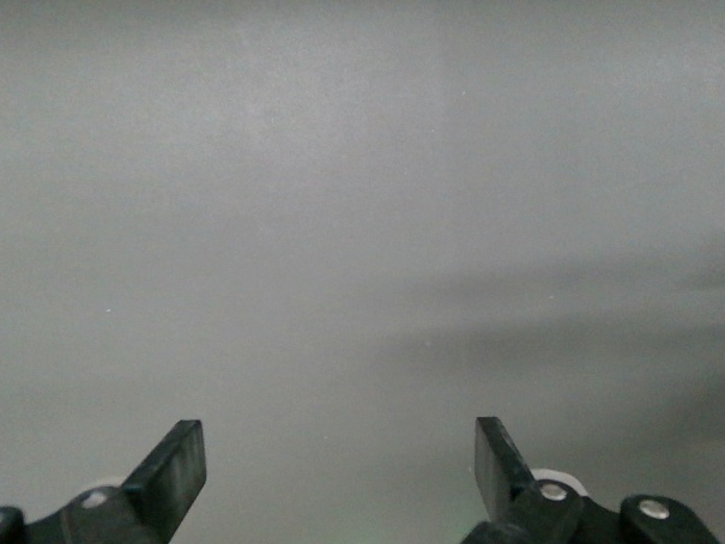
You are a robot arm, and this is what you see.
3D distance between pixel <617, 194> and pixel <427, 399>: 33.1 cm
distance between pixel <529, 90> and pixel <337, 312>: 33.2 cm
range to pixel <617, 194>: 52.1 cm
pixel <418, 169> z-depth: 52.7 cm
